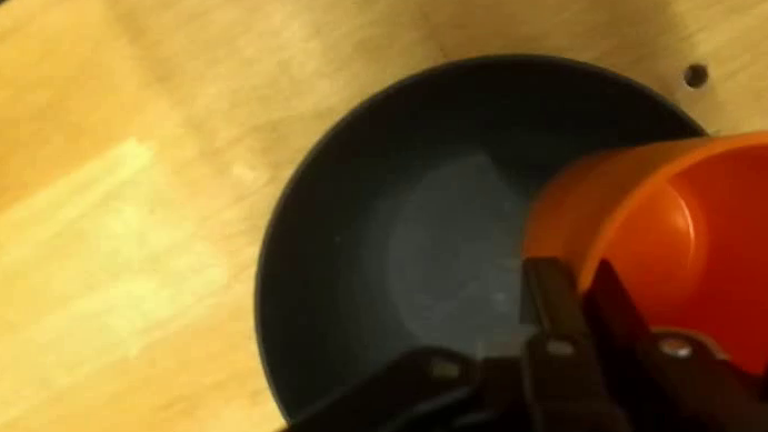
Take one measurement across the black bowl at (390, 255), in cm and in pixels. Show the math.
Actual size ≈ 15.9 cm
Edge pixels: (279, 403), (576, 62)
Size in pixels = √((576 - 279)² + (403 - 62)²) = 452 px
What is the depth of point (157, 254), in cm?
34.5
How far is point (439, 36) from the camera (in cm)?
31.6
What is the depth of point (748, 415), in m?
0.102
